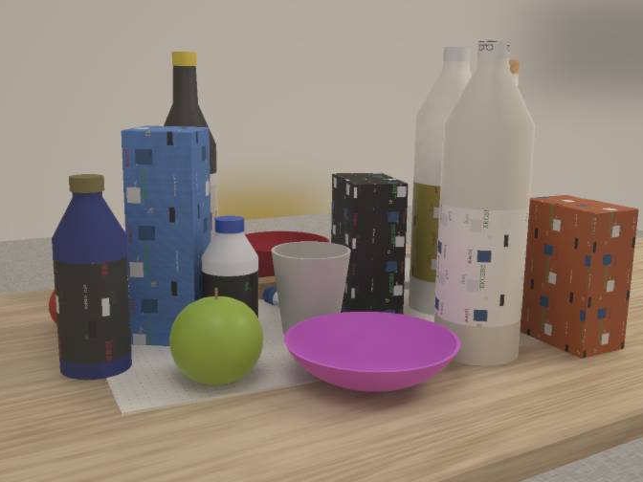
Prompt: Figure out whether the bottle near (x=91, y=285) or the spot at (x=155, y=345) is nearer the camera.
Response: the bottle near (x=91, y=285)

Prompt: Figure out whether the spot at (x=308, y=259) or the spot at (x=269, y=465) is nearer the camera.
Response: the spot at (x=269, y=465)

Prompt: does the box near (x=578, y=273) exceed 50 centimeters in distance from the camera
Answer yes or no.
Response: yes

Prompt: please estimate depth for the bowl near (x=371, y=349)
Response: approx. 74.9 centimeters

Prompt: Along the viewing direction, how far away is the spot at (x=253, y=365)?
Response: approx. 67.0 centimeters

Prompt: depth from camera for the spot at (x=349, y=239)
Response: approx. 81.8 centimeters

